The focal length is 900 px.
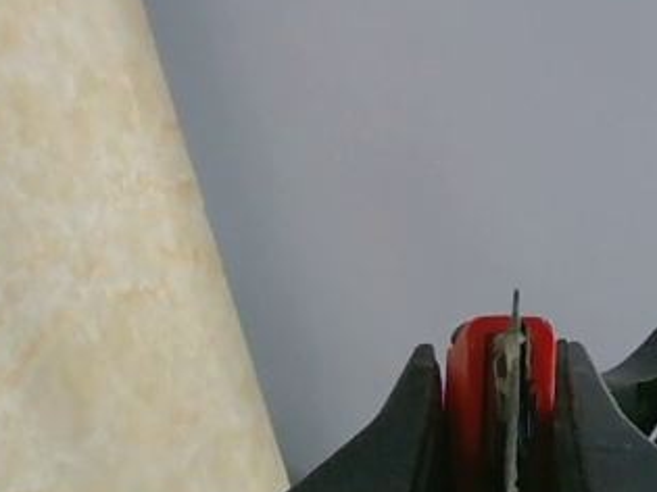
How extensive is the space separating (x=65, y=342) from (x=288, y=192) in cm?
30.4

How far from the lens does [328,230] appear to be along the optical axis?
84.8 cm

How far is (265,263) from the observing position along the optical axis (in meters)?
0.872

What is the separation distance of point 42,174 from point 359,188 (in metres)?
0.298

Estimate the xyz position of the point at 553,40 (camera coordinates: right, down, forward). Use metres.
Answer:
(0.194, -0.177, 0.756)

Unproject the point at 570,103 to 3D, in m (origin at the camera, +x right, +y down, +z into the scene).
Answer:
(0.211, -0.125, 0.761)

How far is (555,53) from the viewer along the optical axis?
757mm

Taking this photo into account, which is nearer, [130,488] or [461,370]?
[461,370]

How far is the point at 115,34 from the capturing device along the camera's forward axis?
2.454ft

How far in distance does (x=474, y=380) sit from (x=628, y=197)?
69.1 centimetres

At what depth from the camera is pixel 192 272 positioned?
771 mm

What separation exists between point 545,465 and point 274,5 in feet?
2.474

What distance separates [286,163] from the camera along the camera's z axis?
0.848 metres

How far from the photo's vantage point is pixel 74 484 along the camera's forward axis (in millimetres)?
575

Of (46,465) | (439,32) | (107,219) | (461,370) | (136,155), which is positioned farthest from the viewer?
(439,32)

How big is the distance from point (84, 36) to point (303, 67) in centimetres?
19.7

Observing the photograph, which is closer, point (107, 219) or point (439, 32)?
point (107, 219)

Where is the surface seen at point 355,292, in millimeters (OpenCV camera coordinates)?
(29, 44, 853)

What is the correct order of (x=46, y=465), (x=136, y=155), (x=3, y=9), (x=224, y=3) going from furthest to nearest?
(x=224, y=3) > (x=136, y=155) > (x=3, y=9) > (x=46, y=465)

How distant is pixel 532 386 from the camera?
0.116 meters

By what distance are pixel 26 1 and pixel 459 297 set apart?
16.56 inches

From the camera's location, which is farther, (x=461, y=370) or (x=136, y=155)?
(x=136, y=155)

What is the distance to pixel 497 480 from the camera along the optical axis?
0.373 ft
